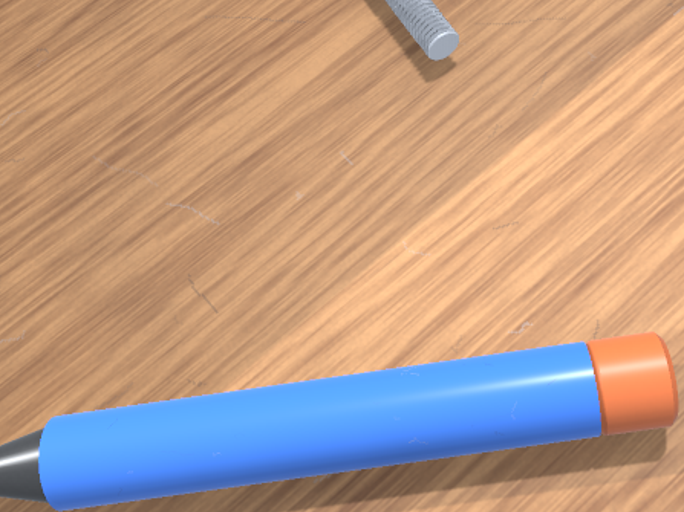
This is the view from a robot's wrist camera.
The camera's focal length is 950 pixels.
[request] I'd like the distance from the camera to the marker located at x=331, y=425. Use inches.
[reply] 6.0
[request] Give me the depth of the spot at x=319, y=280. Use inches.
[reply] 7.2
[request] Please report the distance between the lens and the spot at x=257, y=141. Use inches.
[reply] 7.8
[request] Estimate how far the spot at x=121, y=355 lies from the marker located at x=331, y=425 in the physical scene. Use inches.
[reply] 2.0
